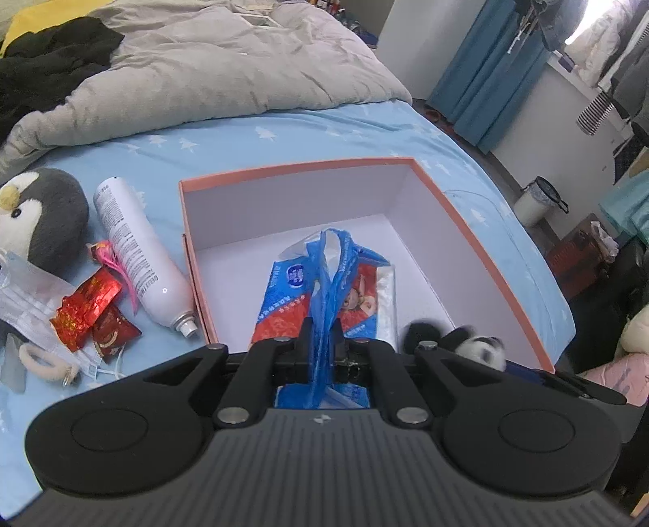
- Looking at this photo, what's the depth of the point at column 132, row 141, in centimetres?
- 42.1 cm
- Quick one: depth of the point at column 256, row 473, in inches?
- 1.7 in
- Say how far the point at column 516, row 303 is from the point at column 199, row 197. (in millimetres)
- 364 mm
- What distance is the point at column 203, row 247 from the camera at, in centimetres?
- 36.0 cm
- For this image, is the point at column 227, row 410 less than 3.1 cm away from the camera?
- nope
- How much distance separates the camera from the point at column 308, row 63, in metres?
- 0.637 m
